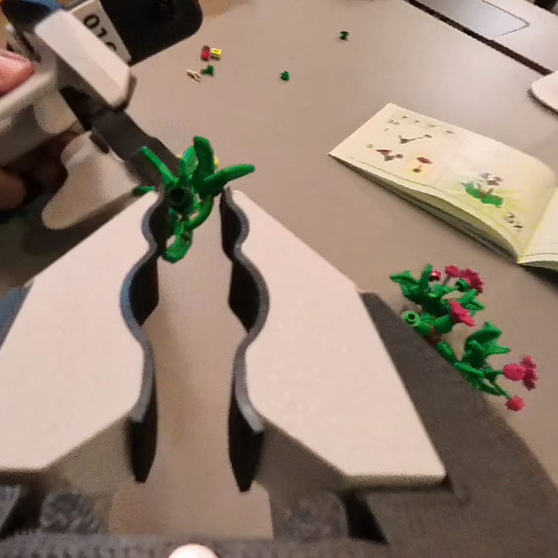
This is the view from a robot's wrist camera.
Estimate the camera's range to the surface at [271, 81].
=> About 15.8 inches.
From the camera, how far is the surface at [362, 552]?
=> About 2.2 inches.
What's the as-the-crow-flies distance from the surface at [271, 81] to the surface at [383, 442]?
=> About 14.9 inches.
